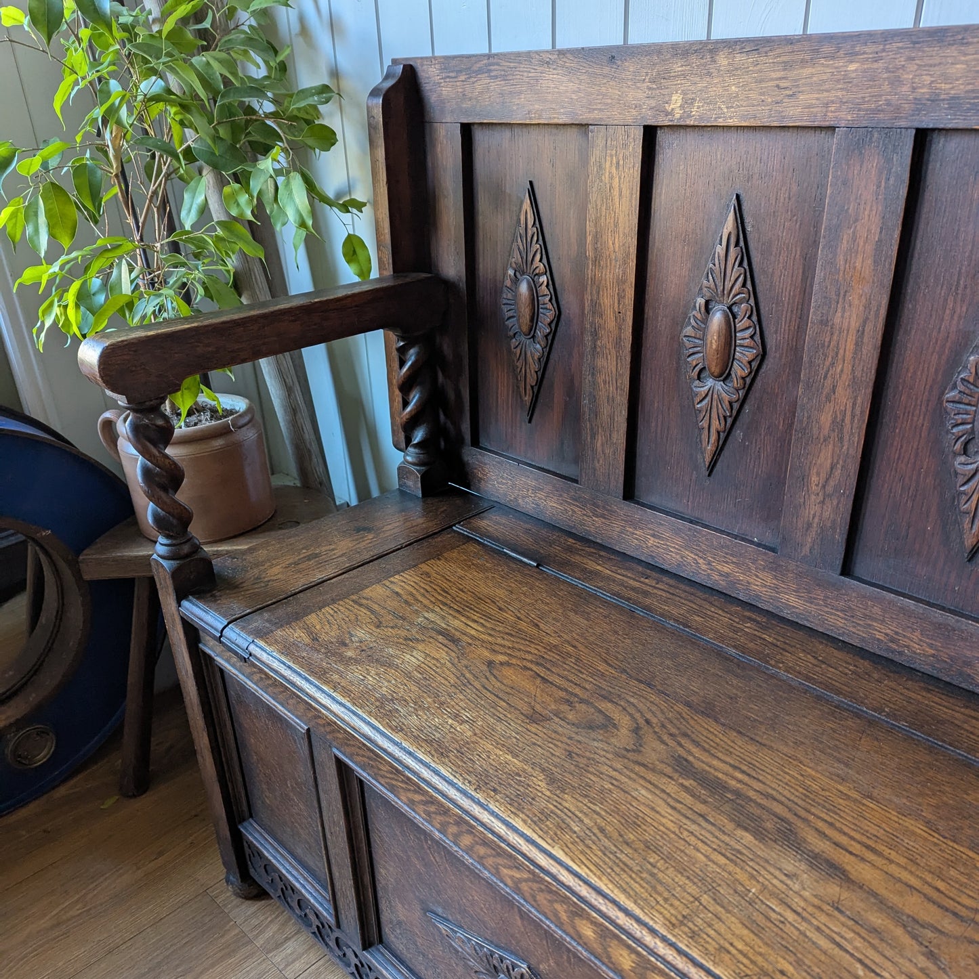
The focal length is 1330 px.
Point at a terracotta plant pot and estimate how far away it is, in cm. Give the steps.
Pixel: (206, 471)
Opposite edges: (99, 436), (272, 491)
Size in the image = sqrt((272 - 99)^2 + (491 - 436)^2) = 182 px
True size ≈ 20.7 cm
Distance = focal length * true size / size in the image = 1330 * 20.7 / 182 = 151.3 cm
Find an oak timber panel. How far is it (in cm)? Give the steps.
Pixel: (781, 312)
Opposite edges: (708, 524), (746, 131)
Size in the image = sqrt((746 - 708)^2 + (524 - 131)^2) = 395 px
True size ≈ 35.0 cm
Distance = focal length * true size / size in the image = 1330 * 35.0 / 395 = 117.8 cm
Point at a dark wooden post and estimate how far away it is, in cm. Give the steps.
Pixel: (182, 636)
Opposite edges: (143, 401), (237, 895)
Size in the image = sqrt((237 - 143)^2 + (895 - 401)^2) = 503 px
True size ≈ 48.2 cm
Distance = focal length * true size / size in the image = 1330 * 48.2 / 503 = 127.4 cm
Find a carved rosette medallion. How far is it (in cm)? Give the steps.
Pixel: (722, 337)
Opposite edges: (709, 474), (736, 194)
Size in the image = sqrt((736 - 709)^2 + (474 - 194)^2) = 281 px
True size ≈ 25.0 cm
Distance = focal length * true size / size in the image = 1330 * 25.0 / 281 = 118.3 cm
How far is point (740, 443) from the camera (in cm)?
119.8
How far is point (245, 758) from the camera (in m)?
1.340
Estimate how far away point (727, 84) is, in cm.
110.2
